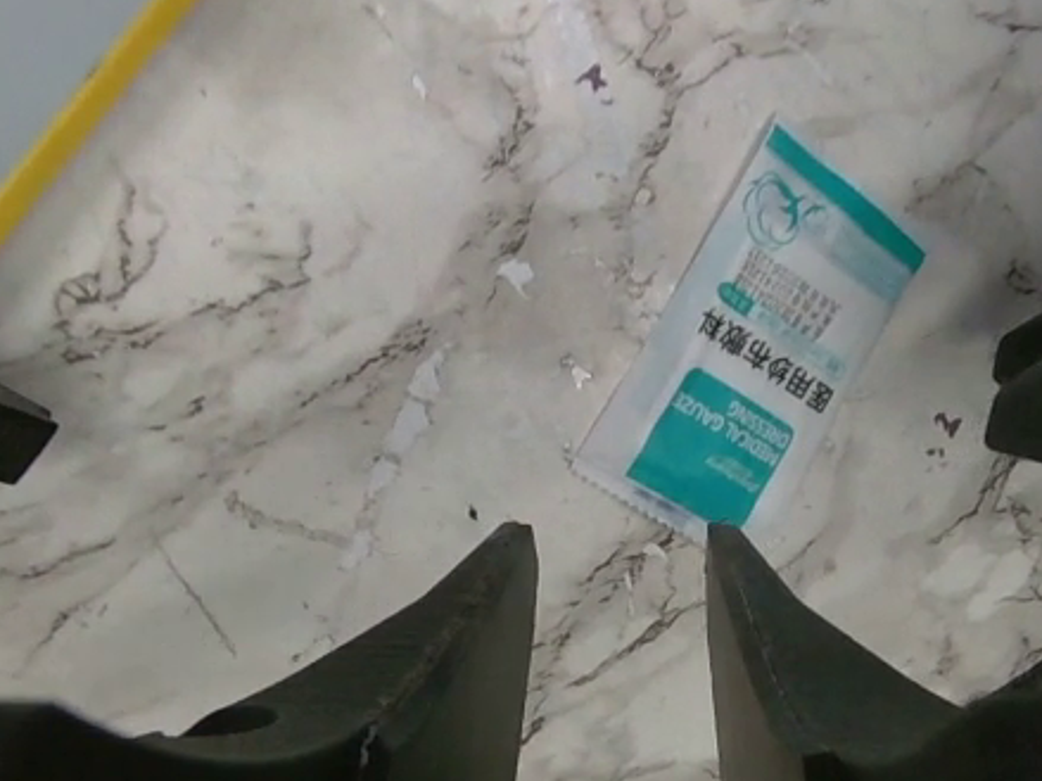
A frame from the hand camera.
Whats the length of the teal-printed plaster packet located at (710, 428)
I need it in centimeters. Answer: Roughly 9.8 centimeters.
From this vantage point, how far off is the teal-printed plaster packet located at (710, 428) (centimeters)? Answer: It's roughly 23.5 centimeters from the lens.
